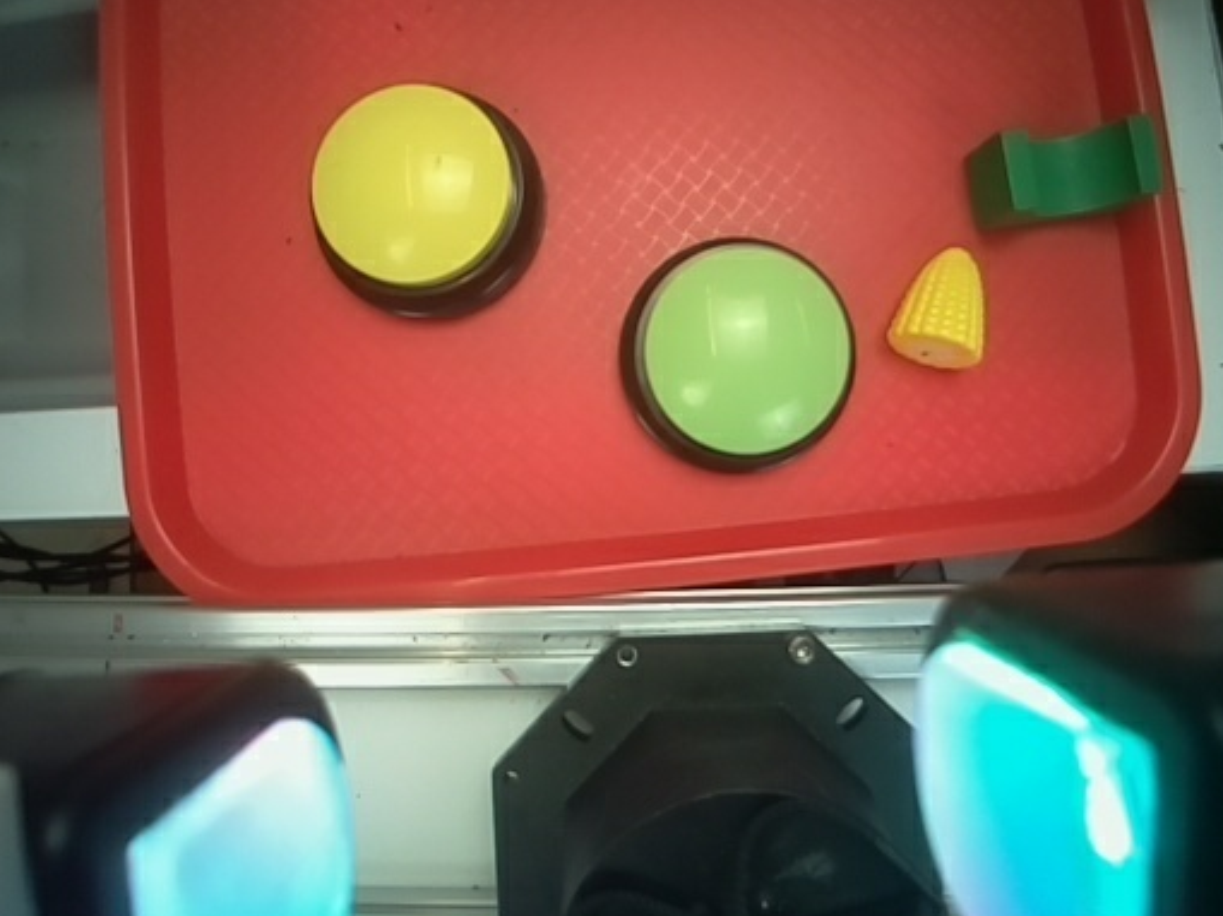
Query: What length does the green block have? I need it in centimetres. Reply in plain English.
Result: close to 7.0 centimeters
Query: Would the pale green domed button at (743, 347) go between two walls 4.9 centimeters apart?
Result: No
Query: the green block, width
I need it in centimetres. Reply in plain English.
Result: My estimate is 3.2 centimeters.
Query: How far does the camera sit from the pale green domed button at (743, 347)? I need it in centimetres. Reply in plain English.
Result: 27.3 centimeters or so.
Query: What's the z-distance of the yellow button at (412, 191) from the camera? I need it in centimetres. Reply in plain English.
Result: Around 26.9 centimeters.
